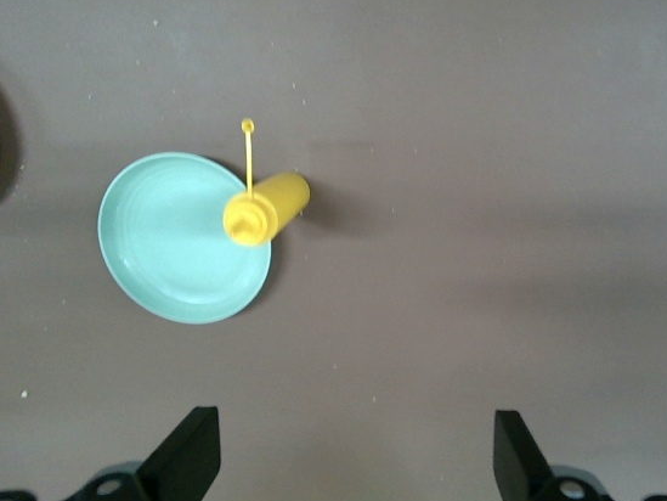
* **the yellow squeeze bottle horizontal side vs hand:** Left
* **the yellow squeeze bottle depth estimate:** 15 in
* **Cam-frame end effector up/down to face the yellow squeeze bottle:** Up
